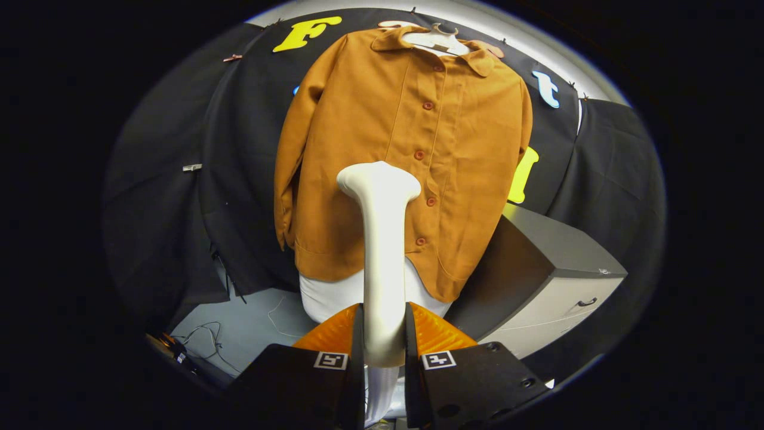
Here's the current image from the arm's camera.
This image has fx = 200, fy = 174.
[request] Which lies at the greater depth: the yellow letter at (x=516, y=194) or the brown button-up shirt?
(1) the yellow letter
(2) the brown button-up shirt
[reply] (1) the yellow letter
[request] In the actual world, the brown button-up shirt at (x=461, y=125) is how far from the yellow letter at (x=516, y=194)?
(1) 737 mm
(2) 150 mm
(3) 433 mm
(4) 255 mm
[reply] (1) 737 mm
